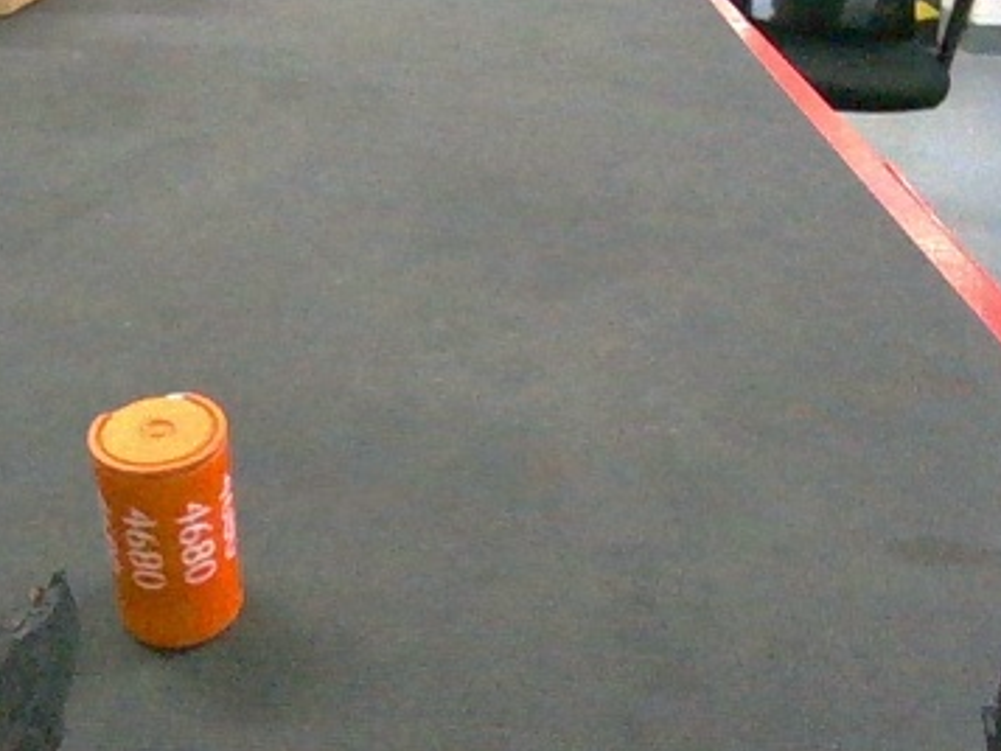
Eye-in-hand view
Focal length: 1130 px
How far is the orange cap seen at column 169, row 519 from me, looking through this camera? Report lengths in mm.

~365mm

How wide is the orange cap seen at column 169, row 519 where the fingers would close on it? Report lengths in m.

~0.042m

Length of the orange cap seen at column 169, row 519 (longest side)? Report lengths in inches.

~3.5in

